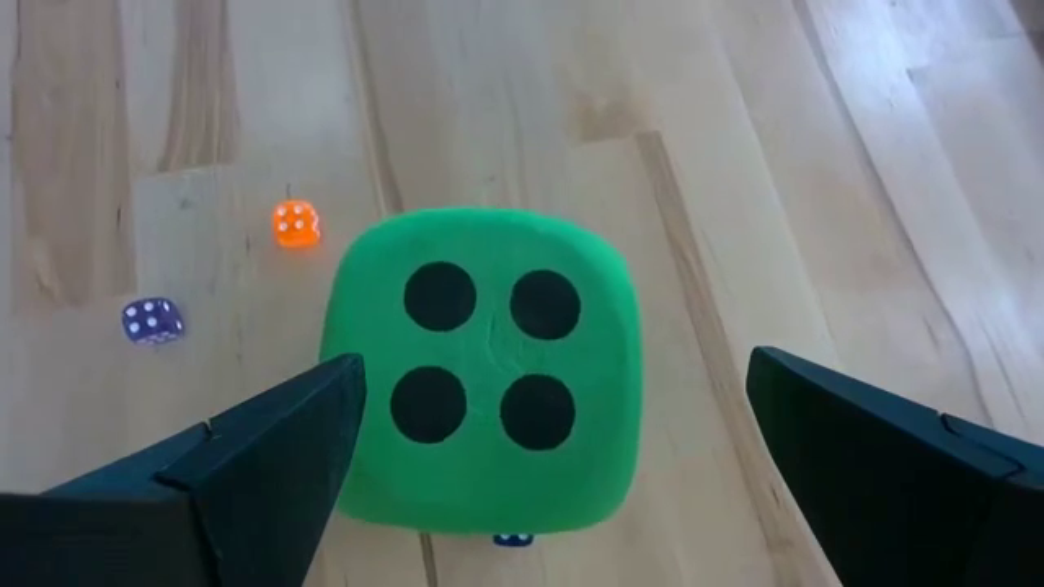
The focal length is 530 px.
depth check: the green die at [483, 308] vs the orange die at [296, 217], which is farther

The orange die, by depth.

